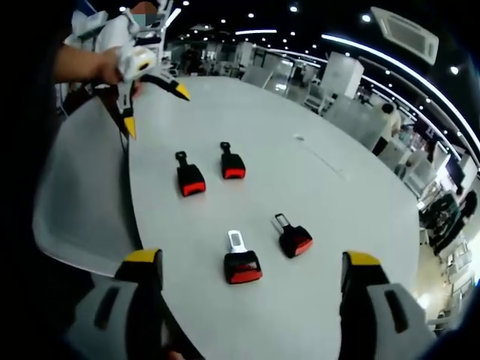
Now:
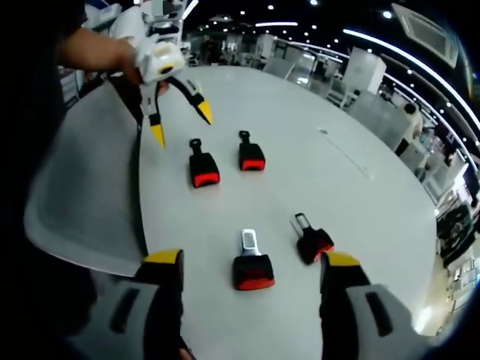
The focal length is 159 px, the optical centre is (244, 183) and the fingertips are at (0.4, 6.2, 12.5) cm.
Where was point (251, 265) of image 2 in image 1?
[240, 260]
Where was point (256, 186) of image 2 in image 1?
[238, 192]
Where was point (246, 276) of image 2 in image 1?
[237, 271]
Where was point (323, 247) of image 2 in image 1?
[303, 241]
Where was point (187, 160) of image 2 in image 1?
[174, 171]
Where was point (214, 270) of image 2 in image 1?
[206, 267]
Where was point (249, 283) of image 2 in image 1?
[239, 277]
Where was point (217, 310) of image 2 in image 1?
[213, 304]
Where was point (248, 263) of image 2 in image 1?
[237, 259]
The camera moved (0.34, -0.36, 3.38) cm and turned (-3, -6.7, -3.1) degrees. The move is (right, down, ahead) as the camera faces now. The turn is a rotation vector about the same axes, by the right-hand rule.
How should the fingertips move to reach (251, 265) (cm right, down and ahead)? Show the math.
In image 1: (240, 260)
Lens distortion: small
Corrected for the turn = (240, 260) rotated by (3, 6.7, 3.1) degrees = (255, 250)
Parallax in y = 250 - 265 = -15 px
Pixels from centre = 250 - 183 = 67 px
Depth = (focal length * move down - pixels from centre * move ahead) / parallax = (159 * (-0.36) - 67 * 3.38) / (-15) = (-57.24 - 226.46) / (-15) = -283.7 / (-15) = 18.9 cm
Right of the camera: about 0.9 cm
Down from the camera: about 10.7 cm
From the fingertips = (right, down, depth) - fingertips = (0.9, 10.7, 18.9) - (0.4, 6.2, 12.5) = (0.5, 4.5, 6.4) cm
Between the fingers? no
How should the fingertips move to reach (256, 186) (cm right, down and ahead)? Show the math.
In image 1: (238, 192)
Lens distortion: small
Corrected for the turn = (238, 192) rotated by (3, 6.7, 3.1) degrees = (256, 184)
Parallax in y = 184 - 186 = -2 px, too small to triangulate
Depth: about 30.5 cm
Right of the camera = (x - centre x) * depth / focal length = (256 - 244) * 30.5 / 159 = 2.3 cm
Down from the camera = (y - centre y) * depth / focal length = (186 - 183) * 30.5 / 159 = 0.6 cm
From the fingertips = (right, down, depth) - fingertips = (2.3, 0.6, 30.5) - (0.4, 6.2, 12.5) = (1.9, -5.6, 18.0) cm
Between the fingers? no
